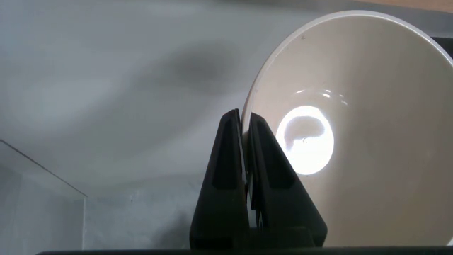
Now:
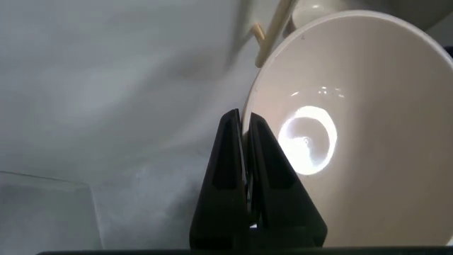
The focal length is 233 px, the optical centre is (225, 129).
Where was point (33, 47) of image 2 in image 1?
[154, 97]
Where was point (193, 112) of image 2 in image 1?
[208, 150]
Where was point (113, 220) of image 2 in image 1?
[99, 238]
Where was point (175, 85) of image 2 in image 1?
[210, 129]
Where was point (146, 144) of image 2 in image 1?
[160, 169]
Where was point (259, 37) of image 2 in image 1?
hidden
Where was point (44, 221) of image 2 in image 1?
[49, 223]
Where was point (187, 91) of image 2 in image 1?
[214, 134]
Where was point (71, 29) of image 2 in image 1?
[179, 92]
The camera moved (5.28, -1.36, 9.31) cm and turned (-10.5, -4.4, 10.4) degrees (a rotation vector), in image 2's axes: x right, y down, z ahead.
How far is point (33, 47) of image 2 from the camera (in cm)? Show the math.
Match in image 1: (154, 97)
Lens distortion: small
Without the rotation = (154, 97) rotated by (10.5, 4.4, -10.4) degrees = (162, 66)
Disparity in x = 162 − 33 = 129 px
Pixels from centre = 162 − 225 = -63 px
Depth = (focal length × move right − pixels from centre × move ahead) / disparity = (233 × 5.28 − (-63) × 9.31) / 129 = (1230.24 − (-586.53)) / 129 = 1816.77 / 129 = 14.1 cm
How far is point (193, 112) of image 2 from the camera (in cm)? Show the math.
Match in image 1: (208, 150)
Lens distortion: small
Without the rotation = (208, 150) rotated by (10.5, 4.4, -10.4) degrees = (226, 108)
Disparity in x = 226 − 193 = 33 px
Pixels from centre = 226 − 225 = 1 px
Depth = (focal length × move right − pixels from centre × move ahead) / disparity = (233 × 5.28 − 1 × 9.31) / 33 = (1230.24 − 9.31) / 33 = 1220.93 / 33 = 37.0 cm
